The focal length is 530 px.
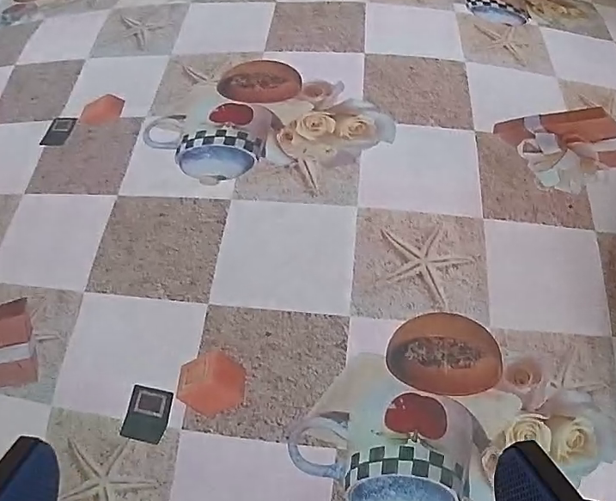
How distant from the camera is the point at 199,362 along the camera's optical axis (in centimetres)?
23.0

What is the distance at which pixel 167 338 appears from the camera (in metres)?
0.236

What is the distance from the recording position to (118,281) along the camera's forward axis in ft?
0.832

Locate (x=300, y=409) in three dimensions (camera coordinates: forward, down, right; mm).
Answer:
(216, 67, -3)

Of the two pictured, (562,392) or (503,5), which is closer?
(562,392)

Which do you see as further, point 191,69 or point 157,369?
point 191,69

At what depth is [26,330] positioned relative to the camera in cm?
24.0

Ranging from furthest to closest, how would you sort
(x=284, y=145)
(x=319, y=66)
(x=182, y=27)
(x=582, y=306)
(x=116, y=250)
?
(x=182, y=27), (x=319, y=66), (x=284, y=145), (x=116, y=250), (x=582, y=306)

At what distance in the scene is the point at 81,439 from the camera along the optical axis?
21.1 centimetres

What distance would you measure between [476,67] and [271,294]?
8.09 inches

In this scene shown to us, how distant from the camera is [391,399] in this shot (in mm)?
218

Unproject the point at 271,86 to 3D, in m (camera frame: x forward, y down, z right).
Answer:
(0.321, -0.103, -0.022)

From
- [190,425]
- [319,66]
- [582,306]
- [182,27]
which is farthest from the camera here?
[182,27]

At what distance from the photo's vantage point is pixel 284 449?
0.207 metres

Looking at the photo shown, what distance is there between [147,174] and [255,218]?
2.85 inches

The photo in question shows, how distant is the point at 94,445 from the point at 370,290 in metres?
0.146

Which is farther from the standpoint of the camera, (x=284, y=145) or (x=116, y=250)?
(x=284, y=145)

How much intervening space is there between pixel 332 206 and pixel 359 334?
0.234 ft

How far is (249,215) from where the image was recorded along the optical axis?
27.1 centimetres

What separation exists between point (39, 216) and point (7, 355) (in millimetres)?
86

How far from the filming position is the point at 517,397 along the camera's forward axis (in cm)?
21.5

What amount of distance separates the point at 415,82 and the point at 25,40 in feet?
1.019

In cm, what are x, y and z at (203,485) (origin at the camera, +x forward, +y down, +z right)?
(20.0, 9.7, -4.3)
